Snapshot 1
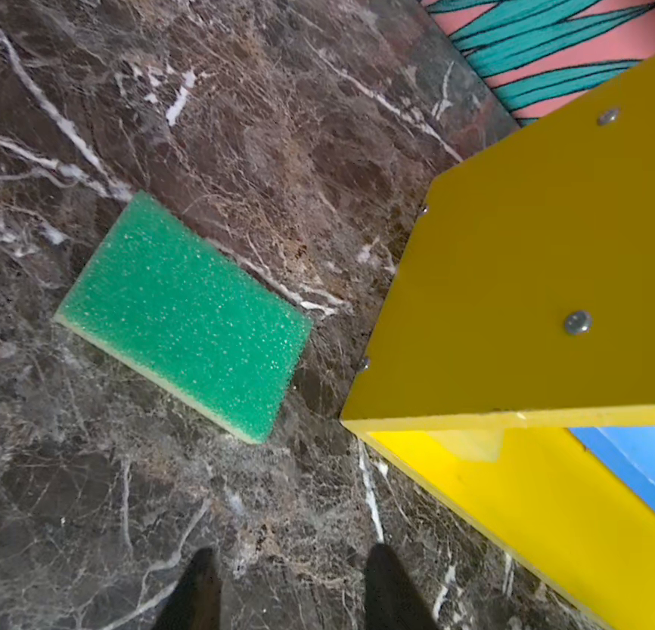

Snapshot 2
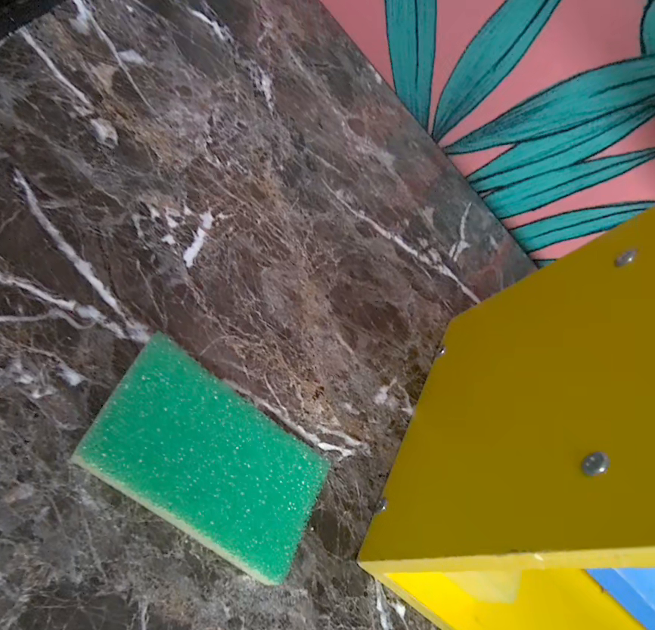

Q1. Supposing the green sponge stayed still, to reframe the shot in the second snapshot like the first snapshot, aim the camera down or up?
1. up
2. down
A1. 2

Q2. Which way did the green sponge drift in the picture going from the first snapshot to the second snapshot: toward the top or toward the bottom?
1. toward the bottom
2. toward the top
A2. 1

